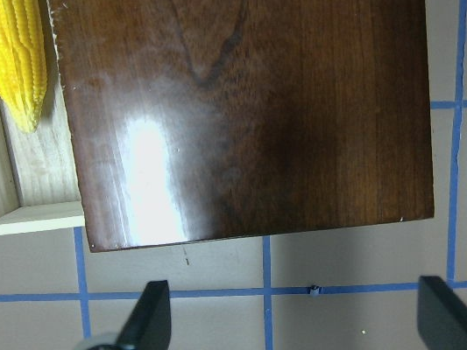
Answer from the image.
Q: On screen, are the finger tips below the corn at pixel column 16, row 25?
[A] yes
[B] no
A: A
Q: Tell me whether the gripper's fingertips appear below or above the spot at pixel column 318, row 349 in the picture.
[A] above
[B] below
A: A
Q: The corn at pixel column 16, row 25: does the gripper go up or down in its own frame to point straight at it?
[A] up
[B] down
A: A
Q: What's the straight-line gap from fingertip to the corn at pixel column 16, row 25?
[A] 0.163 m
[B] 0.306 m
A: B
